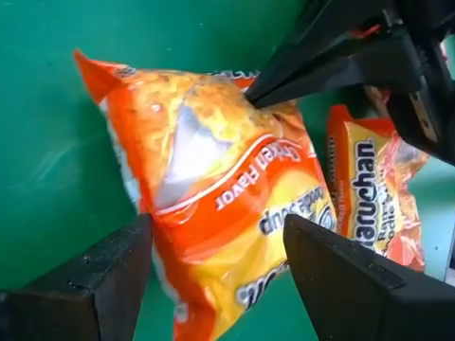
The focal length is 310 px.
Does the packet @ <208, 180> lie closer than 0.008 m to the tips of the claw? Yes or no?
no
